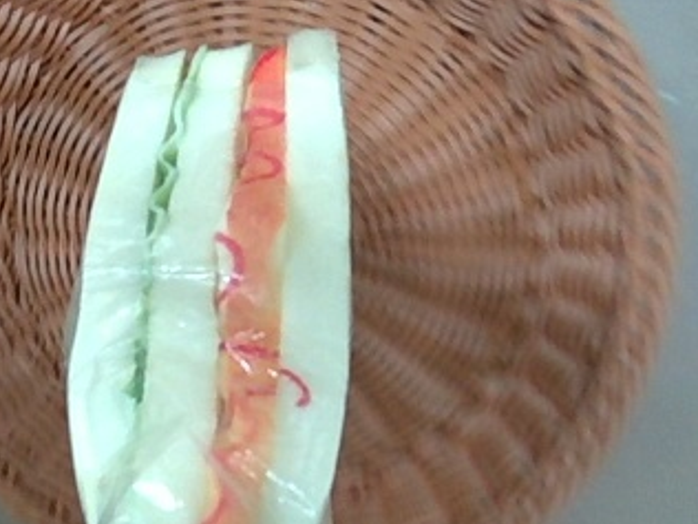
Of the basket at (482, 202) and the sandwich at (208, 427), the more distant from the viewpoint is the basket.
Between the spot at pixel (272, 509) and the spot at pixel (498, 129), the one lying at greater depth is the spot at pixel (498, 129).
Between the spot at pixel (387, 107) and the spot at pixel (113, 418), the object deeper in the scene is the spot at pixel (387, 107).
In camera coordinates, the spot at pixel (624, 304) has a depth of 30.1 cm.
